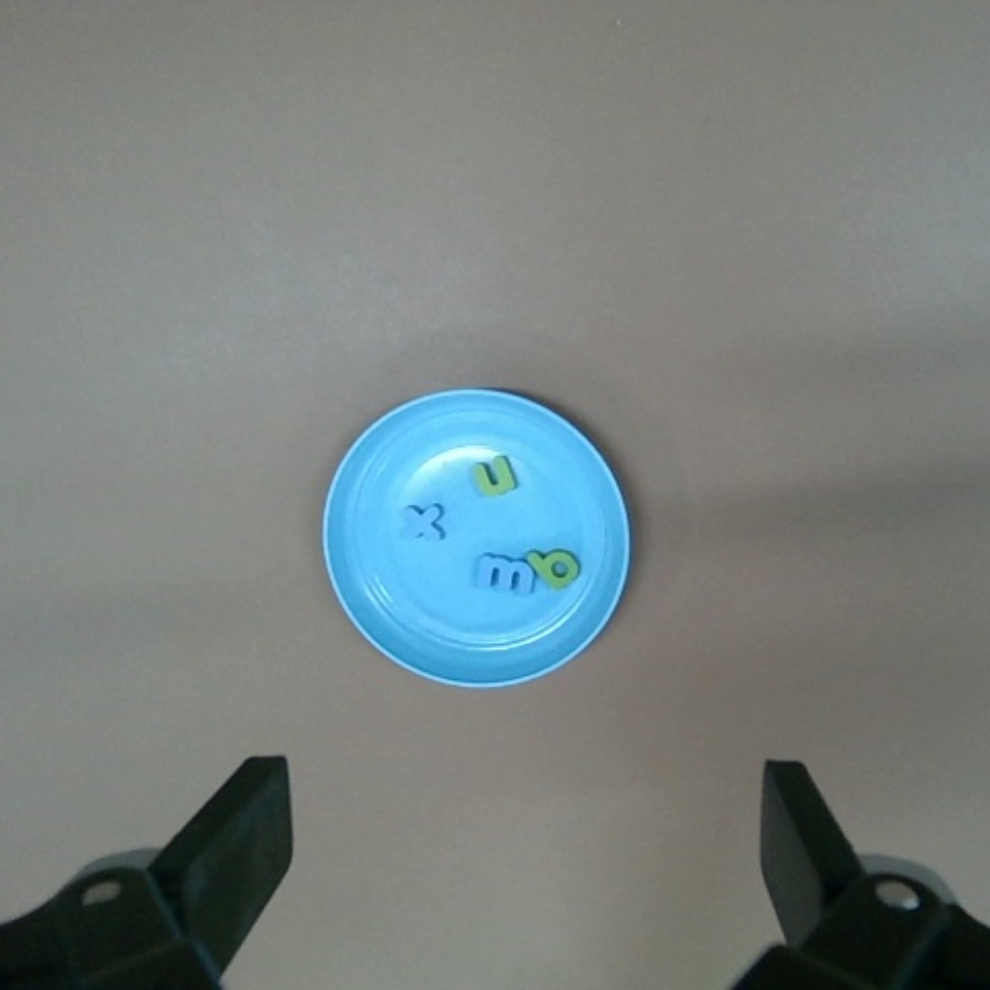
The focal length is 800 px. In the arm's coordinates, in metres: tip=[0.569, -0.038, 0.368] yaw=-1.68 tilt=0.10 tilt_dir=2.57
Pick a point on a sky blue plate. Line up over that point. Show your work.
Sky blue plate: pixel (444, 619)
Spot straight below the gripper: (585, 498)
Gap right in the picture ≈ -0.099 m
Gap up in the picture ≈ -0.084 m
Picture right, in the arm's axes = (cos(yaw), sin(yaw)) = (cos(-1.68), sin(-1.68)) = (-0.109, -0.994)
Picture up, in the arm's axes = (-sin(yaw), cos(yaw)) = (0.994, -0.109)
Move = gap right * picture right + gap up * picture up = -0.099 * (-0.109, -0.994) + (-0.084) * (0.994, -0.109) = (-0.073, 0.108) m
Goal = tip + move = (0.569, -0.038) + (-0.073, 0.108) = (0.496, 0.070) m
Length of the move = sqrt((-0.073)^2 + 0.108^2) = 0.130 m
Lined up already (within 0.02 m)? 0.130 >= 0.02, so no
